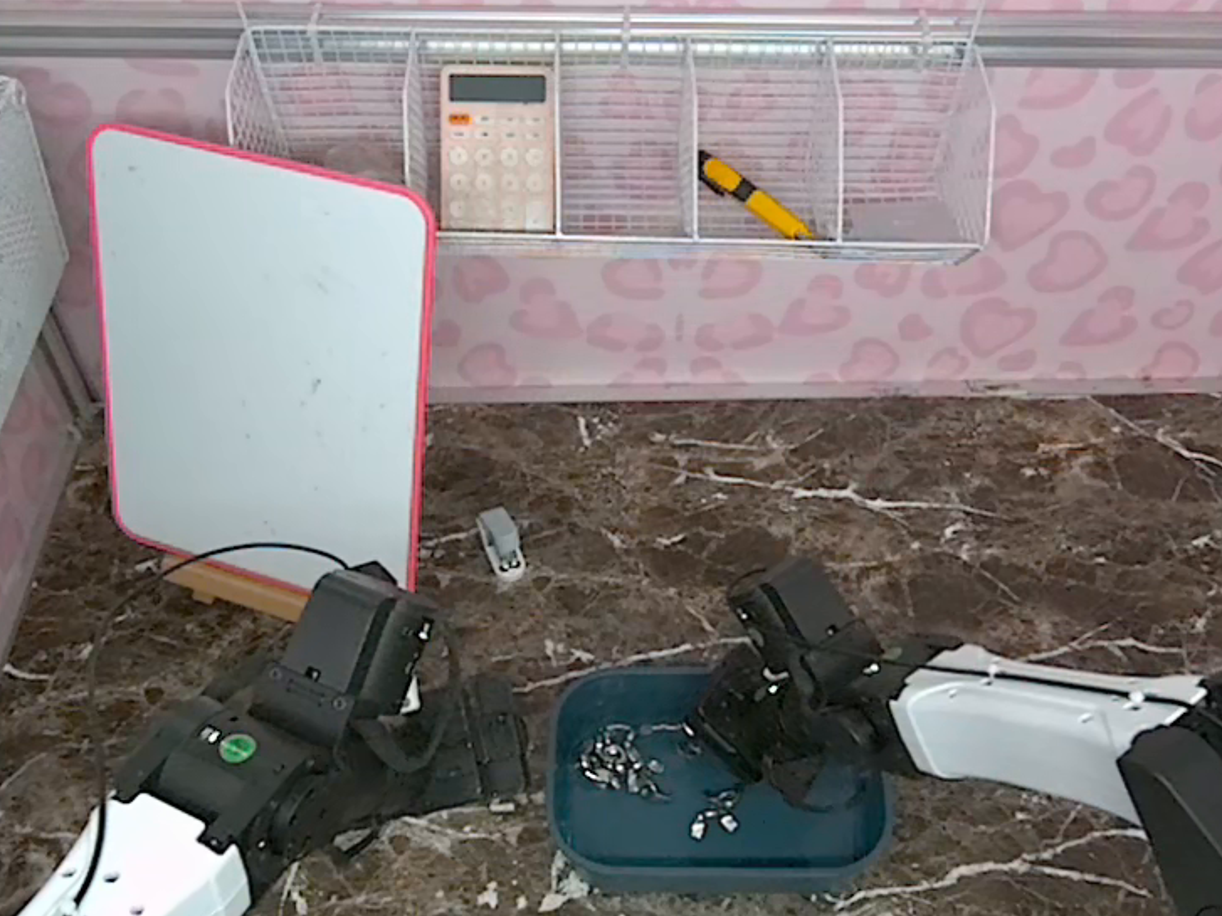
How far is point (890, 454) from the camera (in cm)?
118.9
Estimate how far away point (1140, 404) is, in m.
1.230
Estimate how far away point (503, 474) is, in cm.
117.8
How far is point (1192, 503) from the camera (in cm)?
114.8
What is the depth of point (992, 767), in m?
0.658
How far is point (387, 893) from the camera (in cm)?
91.7
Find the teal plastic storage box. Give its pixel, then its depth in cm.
(641, 799), 95.7 cm
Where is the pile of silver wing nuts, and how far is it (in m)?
(611, 758), 0.973 m
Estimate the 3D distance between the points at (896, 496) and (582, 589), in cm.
30.6
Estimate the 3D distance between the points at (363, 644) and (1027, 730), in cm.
32.5
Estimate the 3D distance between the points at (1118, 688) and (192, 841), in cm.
42.3
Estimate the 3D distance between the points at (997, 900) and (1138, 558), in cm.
36.0
